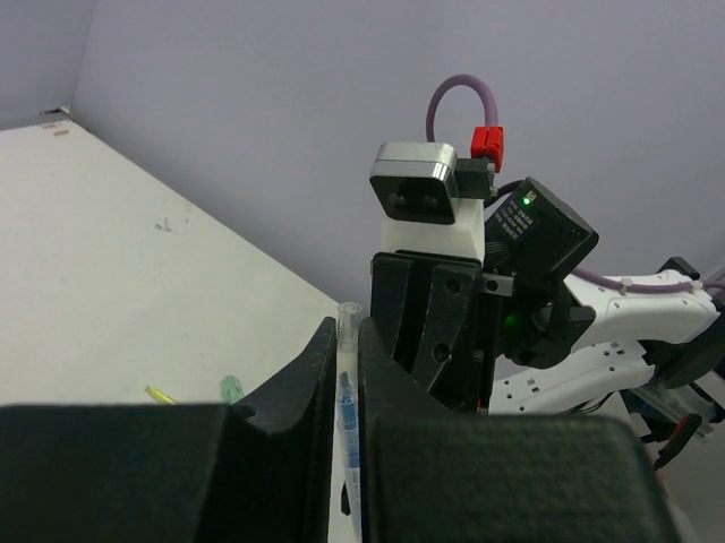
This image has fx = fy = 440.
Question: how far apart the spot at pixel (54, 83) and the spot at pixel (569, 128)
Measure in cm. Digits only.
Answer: 81.3

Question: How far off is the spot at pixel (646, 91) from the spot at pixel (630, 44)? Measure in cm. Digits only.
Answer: 6.4

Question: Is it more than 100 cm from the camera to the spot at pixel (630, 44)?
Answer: no

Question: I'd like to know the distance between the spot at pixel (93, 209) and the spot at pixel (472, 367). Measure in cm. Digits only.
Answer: 60.3

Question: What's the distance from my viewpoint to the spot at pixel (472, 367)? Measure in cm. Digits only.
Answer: 23.6

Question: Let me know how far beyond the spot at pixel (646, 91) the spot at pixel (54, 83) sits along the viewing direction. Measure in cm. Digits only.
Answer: 13.3

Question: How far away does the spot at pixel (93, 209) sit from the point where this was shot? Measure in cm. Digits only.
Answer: 61.7

